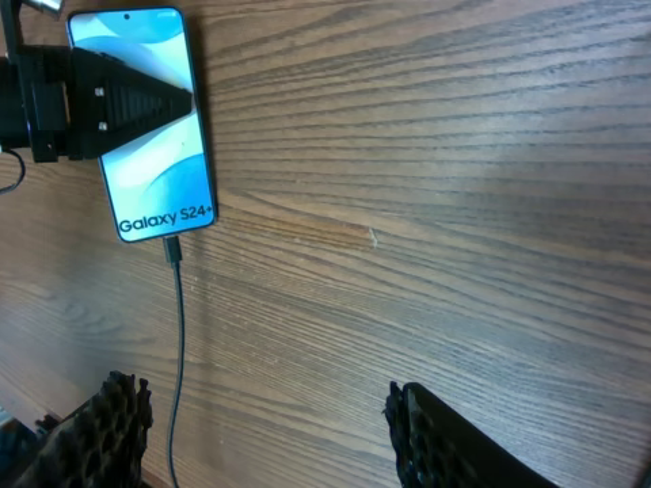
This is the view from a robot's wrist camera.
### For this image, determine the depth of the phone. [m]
The depth is 0.327 m.

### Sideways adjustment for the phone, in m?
It comes to 0.092 m left.

